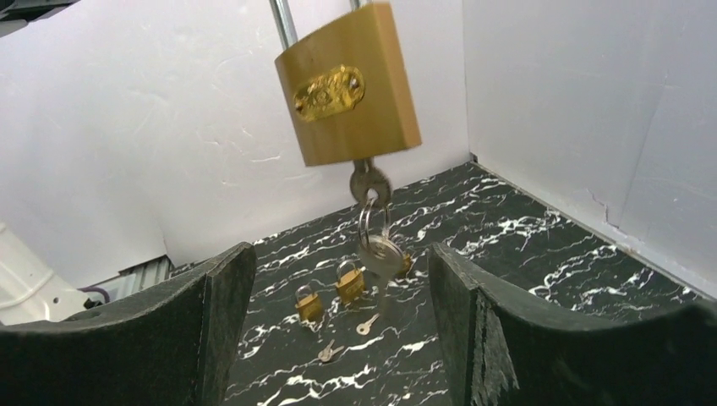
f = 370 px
Determine the distance from the surface at (512,262) to the surface at (165,43). (in cm) Just the number.
Answer:
66.4
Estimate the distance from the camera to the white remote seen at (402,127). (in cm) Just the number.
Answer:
no white remote in view
Estimate the distance from the camera to the surface at (127,311). (in cm) Just the number.
Answer:
7.8
Where in the image do you see a padlock, and how far from the camera (in cm)?
Answer:
(348,87), 11.7 centimeters
